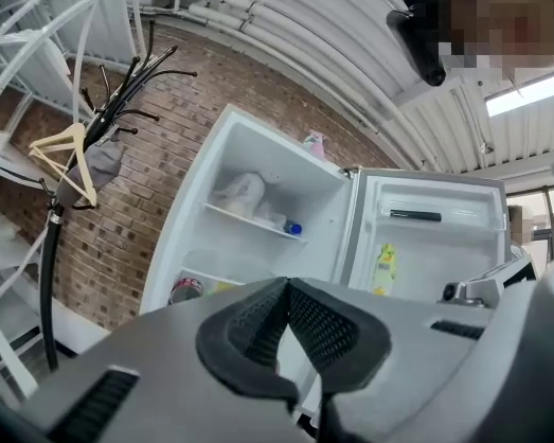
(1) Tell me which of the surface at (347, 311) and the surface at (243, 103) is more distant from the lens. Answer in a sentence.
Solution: The surface at (243, 103) is more distant.
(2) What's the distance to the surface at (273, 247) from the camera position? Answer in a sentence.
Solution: That's 91.1 centimetres.
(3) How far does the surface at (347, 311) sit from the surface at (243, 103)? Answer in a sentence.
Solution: My estimate is 135.9 centimetres.
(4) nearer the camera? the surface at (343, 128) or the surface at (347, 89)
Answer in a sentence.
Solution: The surface at (347, 89) is the nearer one.
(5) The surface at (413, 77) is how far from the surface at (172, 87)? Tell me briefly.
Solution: Close to 226.2 centimetres.
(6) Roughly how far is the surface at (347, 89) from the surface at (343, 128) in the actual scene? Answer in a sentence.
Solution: I'd say 41.2 centimetres.
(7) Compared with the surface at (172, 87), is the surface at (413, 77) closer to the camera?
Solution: No
